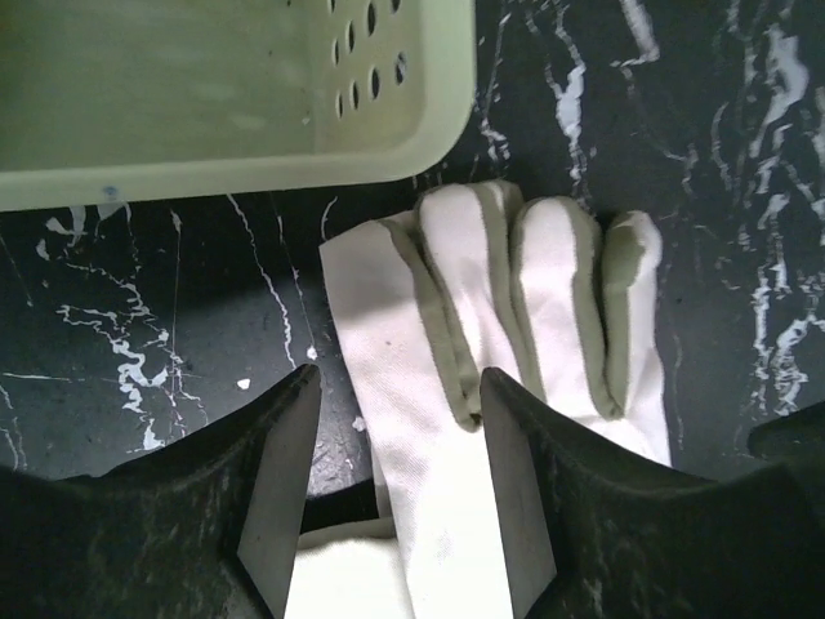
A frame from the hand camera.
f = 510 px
Is the pale storage basket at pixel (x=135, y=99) to the gripper's left or to its right?
Left.
how much further forward from fingertips to the pale storage basket
Report lengths in cm. Round it.
6cm.
